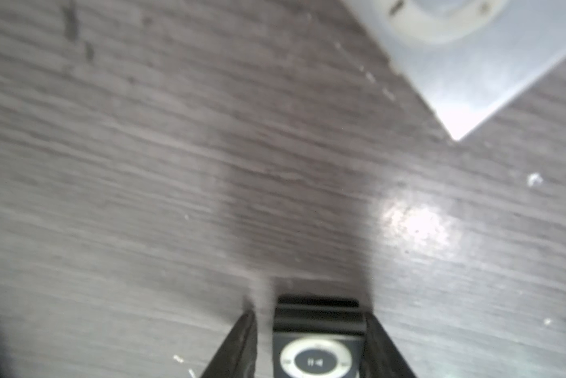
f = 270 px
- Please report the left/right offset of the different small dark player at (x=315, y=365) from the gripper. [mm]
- right 4 millimeters
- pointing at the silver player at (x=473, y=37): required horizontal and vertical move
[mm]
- right 29 millimeters; up 87 millimeters
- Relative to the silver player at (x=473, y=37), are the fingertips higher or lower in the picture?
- lower
